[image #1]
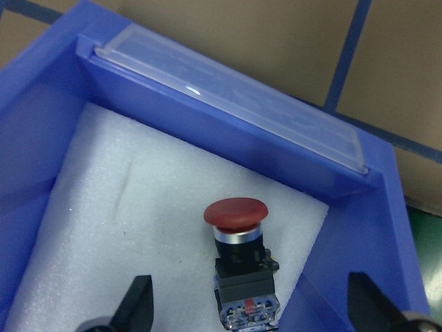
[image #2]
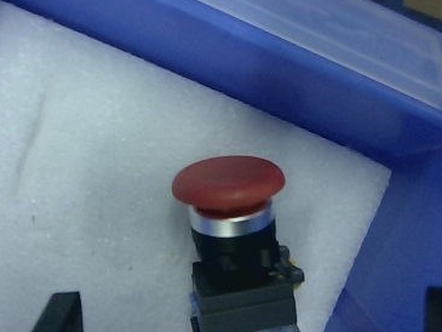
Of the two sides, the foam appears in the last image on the left.
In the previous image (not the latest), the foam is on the left.
